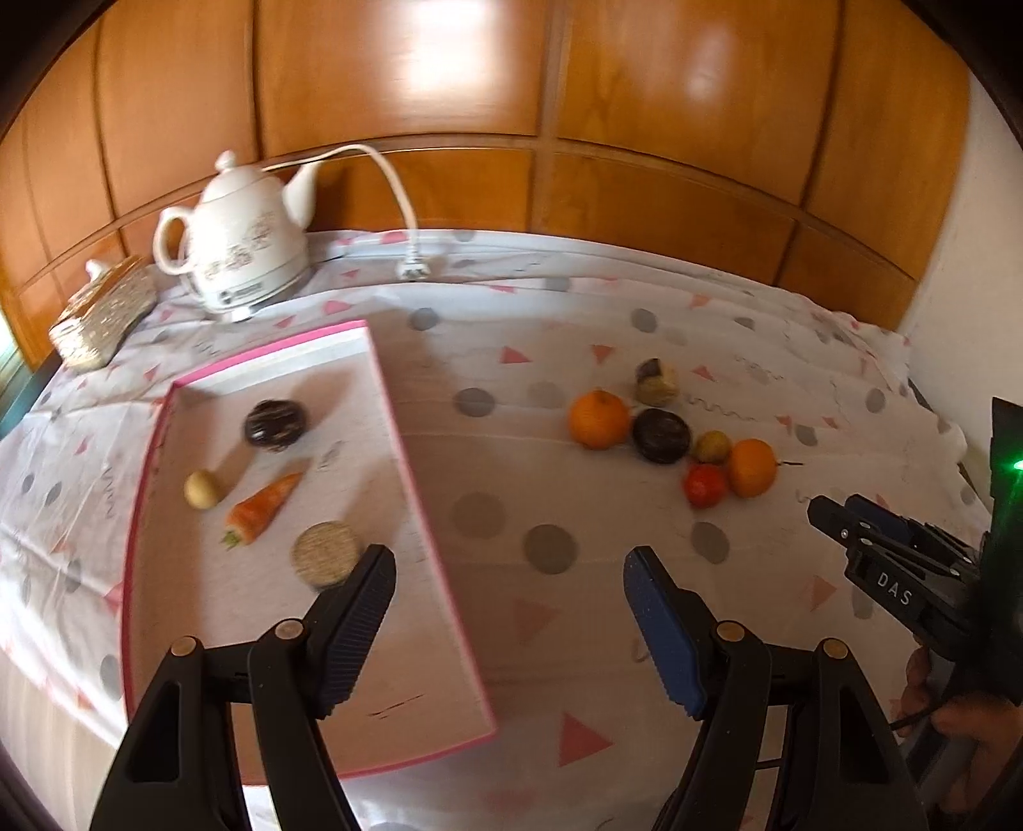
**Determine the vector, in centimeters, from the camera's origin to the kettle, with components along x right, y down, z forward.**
(-27.1, -22.7, 29.4)

